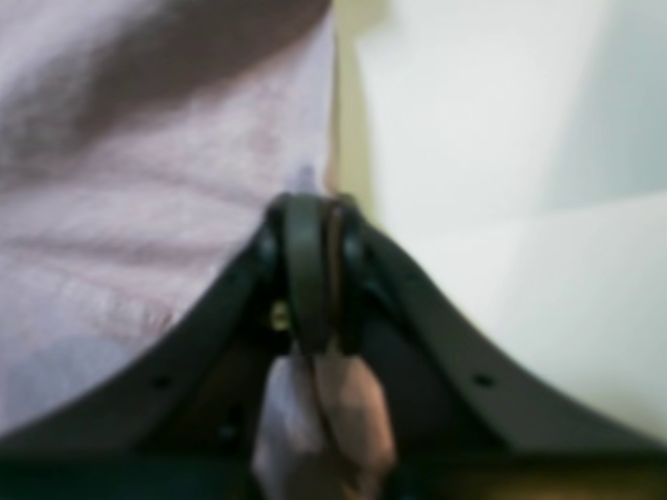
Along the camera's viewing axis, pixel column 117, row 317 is 12.0 cm out.
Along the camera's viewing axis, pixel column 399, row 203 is 12.0 cm out.
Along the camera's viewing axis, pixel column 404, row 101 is 11.7 cm out.
